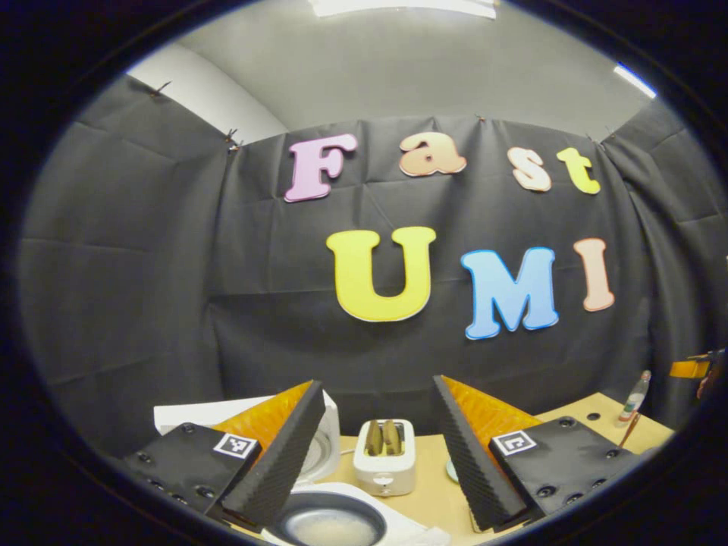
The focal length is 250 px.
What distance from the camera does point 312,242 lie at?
846mm

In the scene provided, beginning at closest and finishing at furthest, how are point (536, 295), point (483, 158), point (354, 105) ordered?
point (536, 295), point (483, 158), point (354, 105)

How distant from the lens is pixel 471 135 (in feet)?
2.655

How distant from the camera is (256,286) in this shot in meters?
0.839

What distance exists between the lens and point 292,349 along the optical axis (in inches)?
31.19

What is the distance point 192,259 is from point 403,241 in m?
0.802

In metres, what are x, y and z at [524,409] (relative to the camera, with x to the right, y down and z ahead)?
(0.613, 0.598, 0.638)

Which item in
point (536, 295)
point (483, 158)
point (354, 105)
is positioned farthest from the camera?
point (354, 105)

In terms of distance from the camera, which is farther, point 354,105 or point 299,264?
point 354,105

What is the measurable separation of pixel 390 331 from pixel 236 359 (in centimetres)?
61.1

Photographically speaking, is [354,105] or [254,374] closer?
[254,374]

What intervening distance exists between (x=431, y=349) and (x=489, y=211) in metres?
0.585

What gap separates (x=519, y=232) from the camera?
72.7cm

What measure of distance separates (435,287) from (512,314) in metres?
0.298

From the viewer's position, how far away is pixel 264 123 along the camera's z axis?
1.831 metres

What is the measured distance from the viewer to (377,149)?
874 millimetres

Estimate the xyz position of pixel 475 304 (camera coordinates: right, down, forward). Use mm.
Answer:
(366, 118, 734)

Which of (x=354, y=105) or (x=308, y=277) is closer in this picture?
(x=308, y=277)

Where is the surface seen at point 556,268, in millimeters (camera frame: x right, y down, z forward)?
(700, -24, 681)

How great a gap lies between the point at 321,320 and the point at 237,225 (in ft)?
1.858

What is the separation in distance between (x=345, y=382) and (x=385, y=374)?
145mm

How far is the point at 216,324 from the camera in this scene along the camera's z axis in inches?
32.71

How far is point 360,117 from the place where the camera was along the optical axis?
6.888 feet
